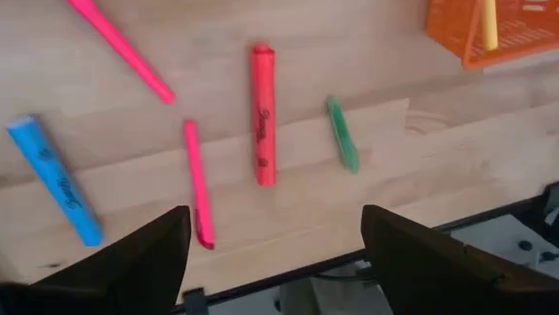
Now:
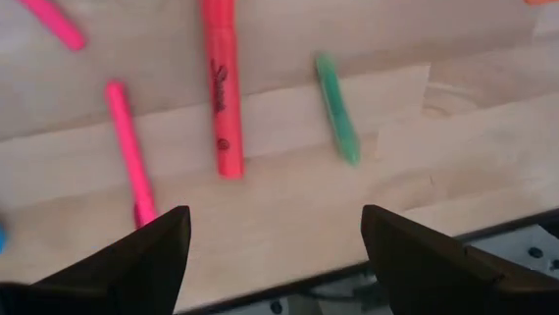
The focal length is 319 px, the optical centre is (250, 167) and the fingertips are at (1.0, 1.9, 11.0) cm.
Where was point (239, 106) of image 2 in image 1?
[275, 135]
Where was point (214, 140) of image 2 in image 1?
[255, 159]
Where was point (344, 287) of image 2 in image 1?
[348, 269]
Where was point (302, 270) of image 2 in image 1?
[314, 257]
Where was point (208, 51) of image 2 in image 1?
[255, 99]
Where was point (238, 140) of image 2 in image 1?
[273, 159]
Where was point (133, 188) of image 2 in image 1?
[196, 196]
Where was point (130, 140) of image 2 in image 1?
[197, 161]
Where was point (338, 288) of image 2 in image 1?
[343, 271]
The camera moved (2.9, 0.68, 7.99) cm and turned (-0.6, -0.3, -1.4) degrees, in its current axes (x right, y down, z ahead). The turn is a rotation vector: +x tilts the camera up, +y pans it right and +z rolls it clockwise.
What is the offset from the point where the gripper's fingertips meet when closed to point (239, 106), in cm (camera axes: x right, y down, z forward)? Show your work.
Match in image 1: (275, 135)
Lens distortion: small
Corrected for the turn = (275, 135) rotated by (0.6, 0.3, 1.4) degrees = (278, 132)
Shift in x = 278 - 239 = 39 px
Pixels from centre = 278 - 250 = 28 px
Depth = (focal length × move right - pixels from centre × move ahead) / shift = (319 × 2.9 - 28 × 7.99) / 39 = (925.1 - 223.72) / 39 = 701.38 / 39 = 18.0 cm
Right of the camera = (x - centre x) × depth / focal length = (239 - 250) × 18.0 / 319 = -0.6 cm
Down from the camera = (y - centre y) × depth / focal length = (106 - 167) × 18.0 / 319 = -3.4 cm
Offset = (right, down, depth) - fingertips = (-0.6, -3.4, 18.0) - (1.0, 1.9, 11.0) = (-1.6, -5.3, 7.0) cm
Would the fingertips close on that exact spot? no
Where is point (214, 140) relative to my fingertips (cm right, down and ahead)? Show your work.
Match in image 1: (255, 159)
Lens distortion: small
Corrected for the turn = (255, 159) rotated by (0.6, 0.3, 1.4) degrees = (257, 156)
Shift in x = 257 - 214 = 43 px
Pixels from centre = 257 - 250 = 7 px
Depth = (focal length × move right - pixels from centre × move ahead) / shift = (319 × 2.9 - 7 × 7.99) / 43 = (925.1 - 55.93) / 43 = 869.17 / 43 = 20.2 cm
Right of the camera = (x - centre x) × depth / focal length = (214 - 250) × 20.2 / 319 = -2.3 cm
Down from the camera = (y - centre y) × depth / focal length = (140 - 167) × 20.2 / 319 = -1.7 cm
Offset = (right, down, depth) - fingertips = (-2.3, -1.7, 20.2) - (1.0, 1.9, 11.0) = (-3.3, -3.6, 9.2) cm
Would the fingertips close on that exact spot? no
